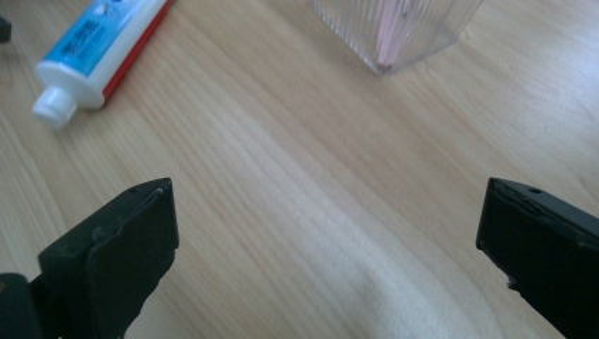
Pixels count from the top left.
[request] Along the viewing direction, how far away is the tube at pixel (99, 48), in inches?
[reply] 7.4
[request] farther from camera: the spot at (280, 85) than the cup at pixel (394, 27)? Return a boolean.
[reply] True
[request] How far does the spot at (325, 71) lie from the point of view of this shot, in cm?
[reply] 22.0
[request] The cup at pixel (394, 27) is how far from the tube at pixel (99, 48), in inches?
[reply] 7.1
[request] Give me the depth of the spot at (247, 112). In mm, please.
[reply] 203
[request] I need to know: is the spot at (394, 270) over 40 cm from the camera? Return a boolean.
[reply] False
